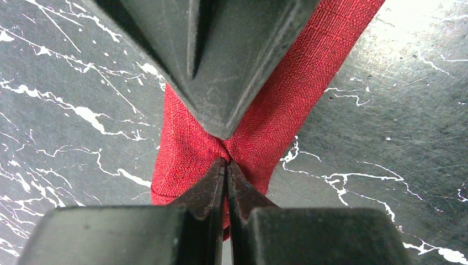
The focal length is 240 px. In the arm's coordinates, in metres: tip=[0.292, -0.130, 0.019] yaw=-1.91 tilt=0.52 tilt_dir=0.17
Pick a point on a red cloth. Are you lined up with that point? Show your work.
Red cloth: at (291, 91)
Spot straight below the gripper: (229, 156)
Offset right in the picture ≈ 0.035 m
Offset up in the picture ≈ 0.048 m
Picture right, in the arm's axes = (cos(yaw), sin(yaw)) = (cos(-1.91), sin(-1.91)) = (-0.333, -0.943)
Picture up, in the arm's axes = (-sin(yaw), cos(yaw)) = (0.943, -0.333)
Move = offset right × picture right + offset up × picture up = 0.035 × (-0.333, -0.943) + 0.048 × (0.943, -0.333) = (0.034, -0.049) m
Goal = tip + move = (0.292, -0.130) + (0.034, -0.049) = (0.326, -0.179) m
Length of the move = √(0.034² + (-0.049)²) = 0.060 m
Lined up (within 0.02 m)? 0.060 ≥ 0.02, so no
